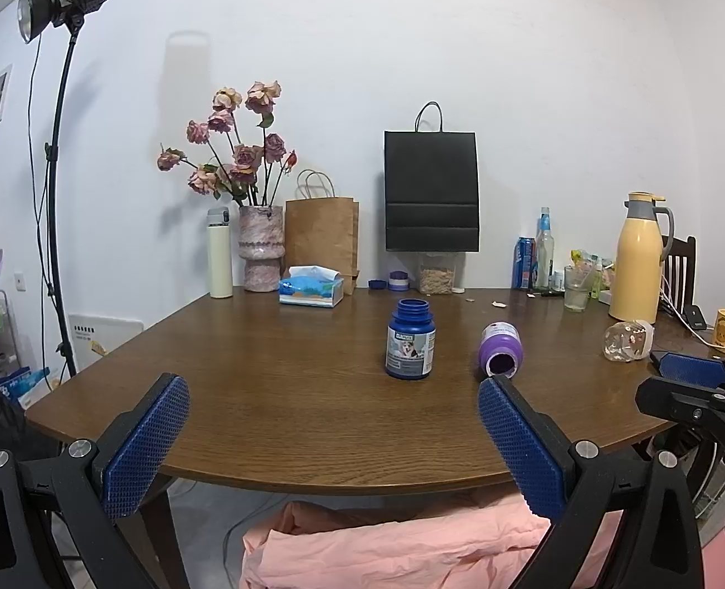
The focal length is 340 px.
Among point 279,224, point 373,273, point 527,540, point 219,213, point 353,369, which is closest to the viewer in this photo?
point 527,540

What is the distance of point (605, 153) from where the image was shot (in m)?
0.952

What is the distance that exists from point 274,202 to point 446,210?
49.7 cm

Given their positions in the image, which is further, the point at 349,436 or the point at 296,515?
the point at 296,515

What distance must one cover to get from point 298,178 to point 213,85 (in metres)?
0.438

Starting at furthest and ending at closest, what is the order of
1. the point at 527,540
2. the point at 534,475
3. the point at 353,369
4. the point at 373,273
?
the point at 373,273 > the point at 353,369 > the point at 527,540 > the point at 534,475

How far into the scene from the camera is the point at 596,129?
36.56 inches

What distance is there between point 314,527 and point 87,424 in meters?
0.303

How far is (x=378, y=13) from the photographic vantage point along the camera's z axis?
83.0 cm

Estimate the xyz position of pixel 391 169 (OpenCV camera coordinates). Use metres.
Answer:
(0.081, -0.327, 0.857)

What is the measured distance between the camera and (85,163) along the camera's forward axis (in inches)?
35.39

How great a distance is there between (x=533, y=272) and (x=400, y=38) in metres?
0.851

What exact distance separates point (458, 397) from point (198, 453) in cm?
29.7

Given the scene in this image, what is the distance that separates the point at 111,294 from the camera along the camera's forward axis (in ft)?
3.337

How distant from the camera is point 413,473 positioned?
0.873 ft

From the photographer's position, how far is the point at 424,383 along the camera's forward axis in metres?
0.434

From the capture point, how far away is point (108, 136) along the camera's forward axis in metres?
0.884

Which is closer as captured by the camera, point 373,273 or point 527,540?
point 527,540

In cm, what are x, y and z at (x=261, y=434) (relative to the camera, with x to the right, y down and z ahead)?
(-9.7, 14.1, 31.1)

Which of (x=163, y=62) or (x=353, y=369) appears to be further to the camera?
(x=163, y=62)

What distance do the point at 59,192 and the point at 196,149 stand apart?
0.676m

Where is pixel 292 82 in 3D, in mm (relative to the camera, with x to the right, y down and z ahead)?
(-202, -644, 886)

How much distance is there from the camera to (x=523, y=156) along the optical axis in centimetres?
95.3
